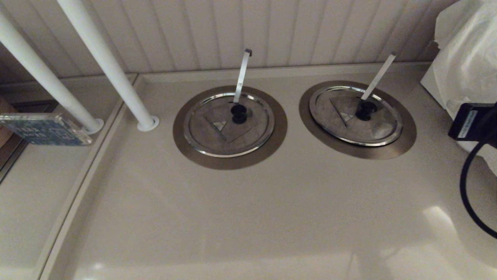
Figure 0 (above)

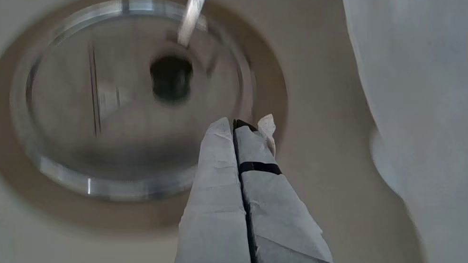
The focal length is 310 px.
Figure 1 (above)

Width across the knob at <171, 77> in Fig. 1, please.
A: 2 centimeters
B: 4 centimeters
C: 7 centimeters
B
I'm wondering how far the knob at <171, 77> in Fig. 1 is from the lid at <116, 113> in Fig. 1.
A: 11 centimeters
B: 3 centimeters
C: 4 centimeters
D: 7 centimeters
D
